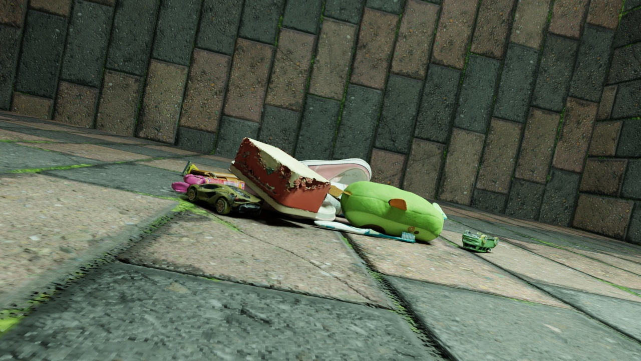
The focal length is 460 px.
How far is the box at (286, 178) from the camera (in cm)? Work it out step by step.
Opposite edges: (236, 152), (321, 206)
Physical size across the line of sight ≈ 16.1 cm
Apparent size = √((321 − 236)² + (206 − 152)²) = 101 px
Distance = focal length × physical size ÷ apparent size = 460 × 16.1 ÷ 101 = 73.3 cm
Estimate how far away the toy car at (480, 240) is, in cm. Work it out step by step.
Opposite edges: (462, 234), (498, 244)
Physical size across the line of sight ≈ 7.1 cm
Apparent size = √((498 − 462)² + (244 − 234)²) = 37 px
Distance = focal length × physical size ÷ apparent size = 460 × 7.1 ÷ 37 = 88.3 cm
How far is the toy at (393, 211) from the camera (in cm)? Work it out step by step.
Opposite edges: (340, 198), (444, 223)
Physical size across the line of sight ≈ 19.6 cm
Apparent size = √((444 − 340)² + (223 − 198)²) = 107 px
Distance = focal length × physical size ÷ apparent size = 460 × 19.6 ÷ 107 = 84.3 cm
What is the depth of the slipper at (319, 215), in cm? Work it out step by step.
Opposite edges: (231, 171), (335, 211)
Physical size across the line of sight ≈ 20.9 cm
Apparent size = √((335 − 231)² + (211 − 171)²) = 111 px
Distance = focal length × physical size ÷ apparent size = 460 × 20.9 ÷ 111 = 86.6 cm
